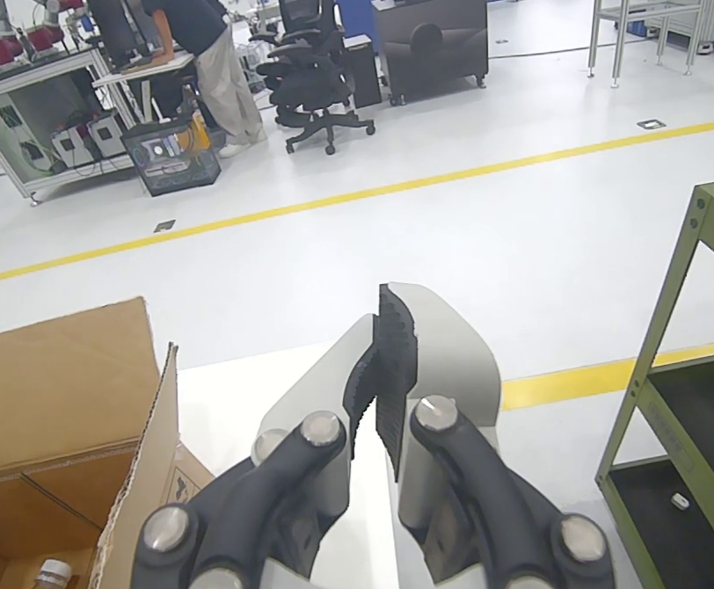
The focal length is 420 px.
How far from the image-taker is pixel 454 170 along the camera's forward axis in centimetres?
228.5

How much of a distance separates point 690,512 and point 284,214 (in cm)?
208.9

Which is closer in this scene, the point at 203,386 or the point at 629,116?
the point at 203,386

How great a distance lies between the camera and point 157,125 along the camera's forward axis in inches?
111.09

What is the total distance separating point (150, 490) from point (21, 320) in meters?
2.460

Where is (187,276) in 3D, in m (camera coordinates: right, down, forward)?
(-0.824, -0.079, 2.065)

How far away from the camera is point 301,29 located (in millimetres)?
2669

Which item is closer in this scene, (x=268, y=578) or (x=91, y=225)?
(x=268, y=578)

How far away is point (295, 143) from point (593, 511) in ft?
8.907

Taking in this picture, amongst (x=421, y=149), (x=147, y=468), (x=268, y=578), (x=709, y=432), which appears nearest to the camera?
(x=268, y=578)

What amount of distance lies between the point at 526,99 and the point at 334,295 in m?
2.114

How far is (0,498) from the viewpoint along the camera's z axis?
39.0 centimetres

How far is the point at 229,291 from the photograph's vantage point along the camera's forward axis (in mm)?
1895

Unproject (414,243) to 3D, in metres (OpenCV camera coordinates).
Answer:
(0.234, -0.215, 1.855)

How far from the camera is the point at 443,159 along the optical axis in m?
2.408

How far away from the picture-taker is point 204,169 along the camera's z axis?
9.452ft

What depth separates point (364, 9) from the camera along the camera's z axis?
132.11 inches
